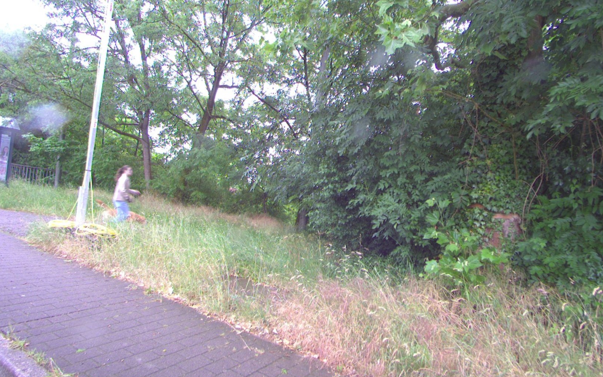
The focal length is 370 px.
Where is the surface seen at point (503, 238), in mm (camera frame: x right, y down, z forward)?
(2249, 530, 3963)

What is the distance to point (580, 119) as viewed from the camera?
3562mm

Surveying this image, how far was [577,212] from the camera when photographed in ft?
11.7

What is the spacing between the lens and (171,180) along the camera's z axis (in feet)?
49.3

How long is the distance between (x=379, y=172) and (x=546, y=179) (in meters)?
2.06

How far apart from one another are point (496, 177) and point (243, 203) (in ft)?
47.1

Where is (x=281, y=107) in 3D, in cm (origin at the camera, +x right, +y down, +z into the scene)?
(-29, -112, 531)

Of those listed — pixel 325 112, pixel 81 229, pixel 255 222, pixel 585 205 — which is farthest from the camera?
pixel 255 222

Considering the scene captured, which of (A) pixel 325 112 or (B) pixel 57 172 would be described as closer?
(A) pixel 325 112

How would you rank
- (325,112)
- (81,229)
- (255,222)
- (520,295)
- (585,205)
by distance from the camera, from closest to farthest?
(585,205)
(520,295)
(325,112)
(81,229)
(255,222)

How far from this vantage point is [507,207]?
400 centimetres

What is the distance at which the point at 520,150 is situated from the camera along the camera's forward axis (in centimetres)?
398

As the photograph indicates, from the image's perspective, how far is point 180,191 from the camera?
1589 cm

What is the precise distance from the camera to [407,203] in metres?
4.58

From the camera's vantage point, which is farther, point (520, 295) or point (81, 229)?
point (81, 229)

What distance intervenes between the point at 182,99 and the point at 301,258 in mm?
13602

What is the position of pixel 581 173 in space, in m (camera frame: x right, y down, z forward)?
(2.78, -0.14, 3.51)

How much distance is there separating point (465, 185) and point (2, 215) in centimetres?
1067

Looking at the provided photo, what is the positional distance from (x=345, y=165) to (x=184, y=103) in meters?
12.8

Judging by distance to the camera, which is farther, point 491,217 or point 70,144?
point 70,144

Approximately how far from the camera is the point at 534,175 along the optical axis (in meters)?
4.06

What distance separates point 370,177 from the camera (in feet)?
15.7

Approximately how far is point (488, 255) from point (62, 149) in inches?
739
